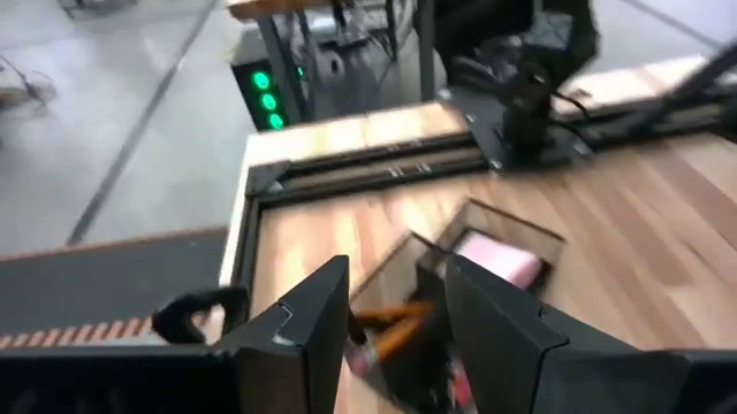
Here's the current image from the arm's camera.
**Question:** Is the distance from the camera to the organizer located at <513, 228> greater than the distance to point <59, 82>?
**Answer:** no

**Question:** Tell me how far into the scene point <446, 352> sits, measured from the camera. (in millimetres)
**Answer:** 307 mm

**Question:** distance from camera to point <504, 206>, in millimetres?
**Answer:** 443 mm

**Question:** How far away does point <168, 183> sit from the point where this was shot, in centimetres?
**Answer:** 199.5 cm

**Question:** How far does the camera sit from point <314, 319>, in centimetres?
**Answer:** 6.6 cm

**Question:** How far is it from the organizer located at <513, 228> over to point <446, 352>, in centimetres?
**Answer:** 17.8 cm

